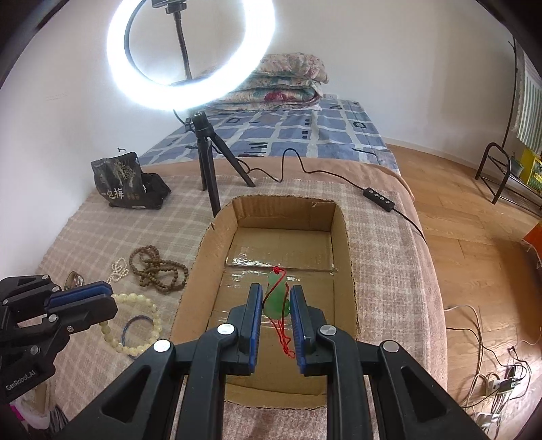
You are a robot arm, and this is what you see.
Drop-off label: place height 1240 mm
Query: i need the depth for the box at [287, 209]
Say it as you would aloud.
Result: Thirty-one centimetres.
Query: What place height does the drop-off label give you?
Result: The label gives a place height of 1240 mm.
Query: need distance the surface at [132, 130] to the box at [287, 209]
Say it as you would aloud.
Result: Eighty-four centimetres.
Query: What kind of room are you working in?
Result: It looks like a bedroom with a wooden floor.
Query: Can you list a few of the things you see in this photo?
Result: Ring light, tray, bracelets, dark pouch, bed
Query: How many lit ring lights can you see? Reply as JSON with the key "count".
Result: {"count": 1}
